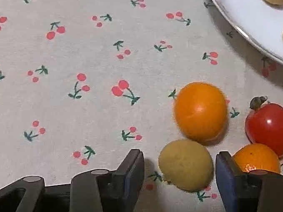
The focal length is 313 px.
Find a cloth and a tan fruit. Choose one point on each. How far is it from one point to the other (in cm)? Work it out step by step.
Cloth: at (25, 39), depth ≈ 20.1 cm
Tan fruit: at (186, 165), depth ≈ 16.8 cm
Offset across the image ≈ 13.7 cm
Depth offset = 20.1 - 16.8 = 3.3 cm
Straight-line distance = √(offset across the image² + depth offset²) = √(13.7² + 3.3²) = 14.1 cm
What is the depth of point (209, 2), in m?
0.26
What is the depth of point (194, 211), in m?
0.18
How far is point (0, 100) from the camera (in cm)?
17.7
